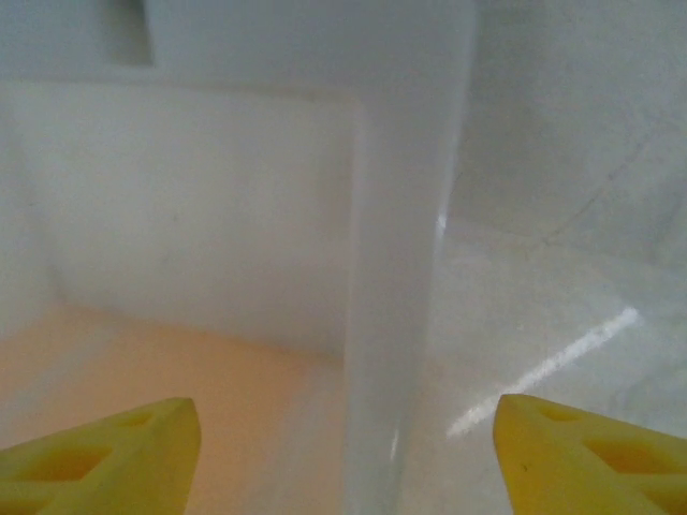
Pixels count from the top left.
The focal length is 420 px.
I need to line up with the white translucent bin near x=397, y=322. How far sideways?
1.7 cm to the right
Forward distance along the approach axis, fingertips to the white translucent bin near x=397, y=322?
4.6 cm
